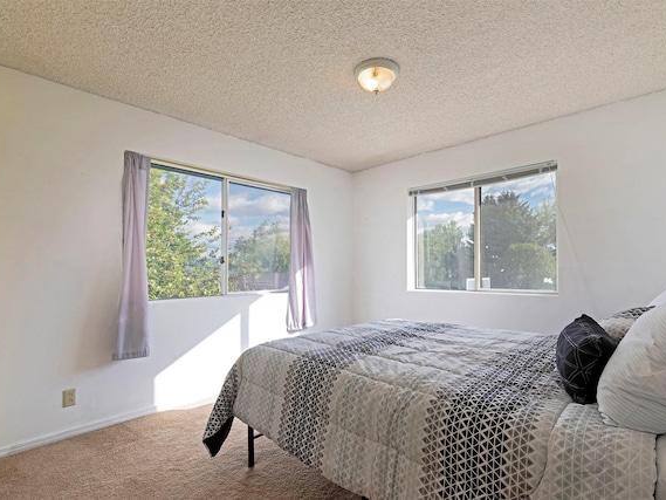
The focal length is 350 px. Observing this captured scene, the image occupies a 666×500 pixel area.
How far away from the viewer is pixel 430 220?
13.6 ft

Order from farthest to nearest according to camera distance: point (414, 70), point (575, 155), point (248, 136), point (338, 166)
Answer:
point (338, 166) → point (248, 136) → point (575, 155) → point (414, 70)

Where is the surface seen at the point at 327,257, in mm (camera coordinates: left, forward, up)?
(69, 4473, -89)

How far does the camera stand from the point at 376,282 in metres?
4.51

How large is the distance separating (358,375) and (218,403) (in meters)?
1.01

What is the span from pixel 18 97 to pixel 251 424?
103 inches

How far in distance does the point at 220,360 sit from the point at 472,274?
107 inches

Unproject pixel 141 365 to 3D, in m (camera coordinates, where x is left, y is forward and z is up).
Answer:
(1.56, 2.88, -0.94)

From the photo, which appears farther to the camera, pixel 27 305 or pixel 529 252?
pixel 529 252

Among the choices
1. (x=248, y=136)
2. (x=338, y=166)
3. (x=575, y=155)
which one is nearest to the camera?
(x=575, y=155)

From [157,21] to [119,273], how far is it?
5.99 feet

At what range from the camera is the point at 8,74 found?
92.9 inches

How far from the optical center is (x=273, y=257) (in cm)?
396

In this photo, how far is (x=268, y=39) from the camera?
80.0 inches

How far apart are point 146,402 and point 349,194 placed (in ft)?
10.8

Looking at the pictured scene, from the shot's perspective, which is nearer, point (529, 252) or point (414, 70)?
point (414, 70)

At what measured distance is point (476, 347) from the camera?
1.93 metres

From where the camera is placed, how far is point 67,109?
8.50 ft

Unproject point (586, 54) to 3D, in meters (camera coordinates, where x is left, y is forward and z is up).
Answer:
(-1.59, 2.13, 1.22)

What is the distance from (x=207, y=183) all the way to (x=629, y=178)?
3638mm

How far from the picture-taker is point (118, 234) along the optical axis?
2.80m

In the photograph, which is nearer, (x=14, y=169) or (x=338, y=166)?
(x=14, y=169)

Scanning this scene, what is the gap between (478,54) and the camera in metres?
2.14
